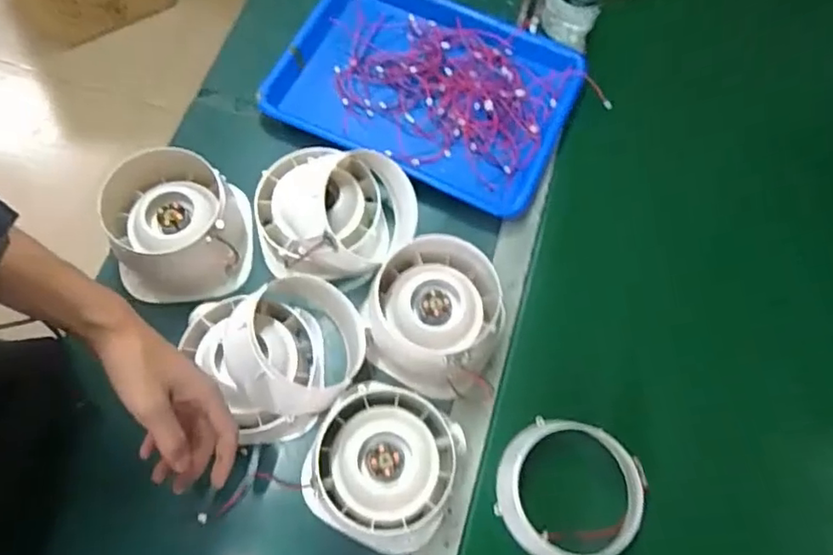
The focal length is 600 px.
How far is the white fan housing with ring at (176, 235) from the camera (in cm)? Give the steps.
Edge pixels: (176, 146), (176, 304)
True size ≈ 16.1 cm
Size in the image = 304 - 146 = 158 px
Distance from the camera = focal length · true size / size in the image = 600 · 16.1 / 158 = 61.1 cm
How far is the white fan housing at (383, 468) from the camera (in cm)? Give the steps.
Edge pixels: (421, 396), (349, 539)
True size ≈ 14.3 cm
Size in the image = √((421 - 349)² + (539 - 396)²) = 160 px
Distance from the camera = focal length · true size / size in the image = 600 · 14.3 / 160 = 53.6 cm
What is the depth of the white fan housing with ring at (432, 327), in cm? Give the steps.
Edge pixels: (432, 233), (432, 400)
True size ≈ 16.2 cm
Size in the image = 400 - 233 = 167 px
Distance from the camera = focal length · true size / size in the image = 600 · 16.2 / 167 = 58.2 cm
